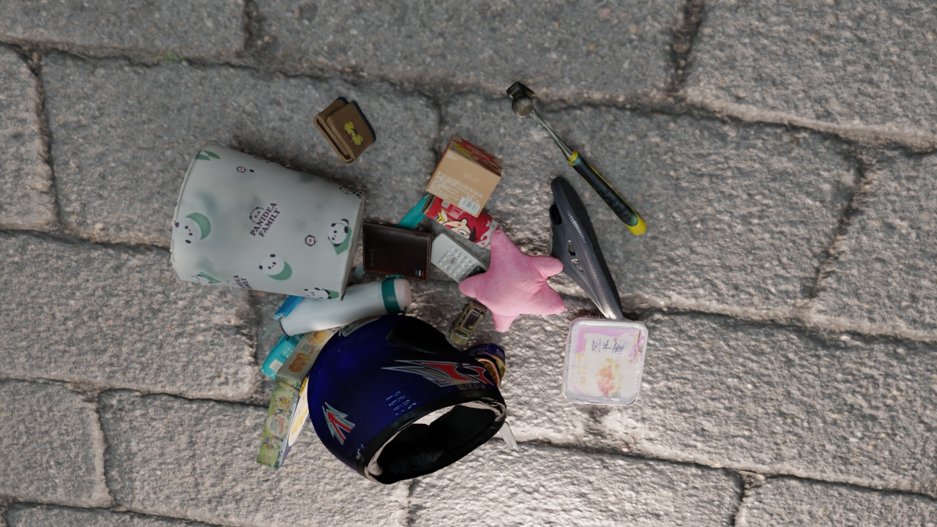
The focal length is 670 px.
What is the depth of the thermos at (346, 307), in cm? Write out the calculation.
Edge pixels: (279, 321), (411, 291)
Real size across the view ≈ 23.3 cm
Apparent size = sqrt((411 - 279)^2 + (321 - 291)^2) = 135 px
Distance from the camera = focal length * real size / apparent size = 670 * 23.3 / 135 = 115.6 cm
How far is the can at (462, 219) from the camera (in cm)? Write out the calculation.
Edge pixels: (427, 201), (491, 234)
Real size across the view ≈ 11.9 cm
Apparent size = sqrt((491 - 427)^2 + (234 - 201)^2) = 72 px
Distance from the camera = focal length * real size / apparent size = 670 * 11.9 / 72 = 110.7 cm
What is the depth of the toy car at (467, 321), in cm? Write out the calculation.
Edge pixels: (478, 303), (453, 345)
Real size across the view ≈ 8.8 cm
Apparent size = sqrt((478 - 453)^2 + (345 - 303)^2) = 49 px
Distance from the camera = focal length * real size / apparent size = 670 * 8.8 / 49 = 120.3 cm
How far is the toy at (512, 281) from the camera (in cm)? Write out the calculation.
Edge pixels: (490, 258), (565, 308)
Real size across the view ≈ 15.1 cm
Apparent size = sqrt((565 - 490)^2 + (308 - 258)^2) = 90 px
Distance from the camera = focal length * real size / apparent size = 670 * 15.1 / 90 = 112.4 cm
